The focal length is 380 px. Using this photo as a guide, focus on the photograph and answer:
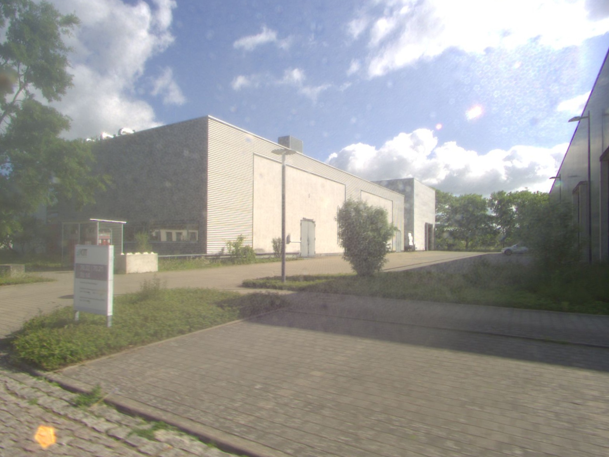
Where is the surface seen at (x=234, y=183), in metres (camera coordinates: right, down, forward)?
(-4.65, -2.84, 25.05)

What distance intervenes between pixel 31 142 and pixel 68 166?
1.37m

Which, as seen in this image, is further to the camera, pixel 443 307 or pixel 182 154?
pixel 182 154

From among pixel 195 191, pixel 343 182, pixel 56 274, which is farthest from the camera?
pixel 343 182

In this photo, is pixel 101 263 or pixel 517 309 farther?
pixel 517 309

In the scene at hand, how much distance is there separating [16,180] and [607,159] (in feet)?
82.8

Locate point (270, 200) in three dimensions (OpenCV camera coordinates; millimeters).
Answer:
(-2608, -2034, 28760)

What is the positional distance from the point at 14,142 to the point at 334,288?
10.9m

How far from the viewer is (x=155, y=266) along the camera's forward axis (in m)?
16.8

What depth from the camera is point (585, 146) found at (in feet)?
87.8

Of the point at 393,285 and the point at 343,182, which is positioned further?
the point at 343,182

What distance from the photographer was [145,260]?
16.3 metres

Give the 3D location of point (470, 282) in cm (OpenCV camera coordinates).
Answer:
(476, 149, 1108)

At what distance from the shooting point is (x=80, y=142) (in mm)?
12979

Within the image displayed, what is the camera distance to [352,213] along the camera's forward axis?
1426 cm

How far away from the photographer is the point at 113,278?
18.3 feet

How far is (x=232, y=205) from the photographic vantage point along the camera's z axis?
24804 mm

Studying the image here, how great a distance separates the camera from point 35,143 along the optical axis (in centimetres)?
1143

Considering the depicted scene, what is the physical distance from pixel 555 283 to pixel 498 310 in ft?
5.94

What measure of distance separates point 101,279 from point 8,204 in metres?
10.9

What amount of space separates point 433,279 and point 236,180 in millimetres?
15769

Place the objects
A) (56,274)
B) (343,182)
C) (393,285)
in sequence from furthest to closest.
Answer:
(343,182) > (56,274) > (393,285)

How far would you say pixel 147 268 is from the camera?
16.4 m
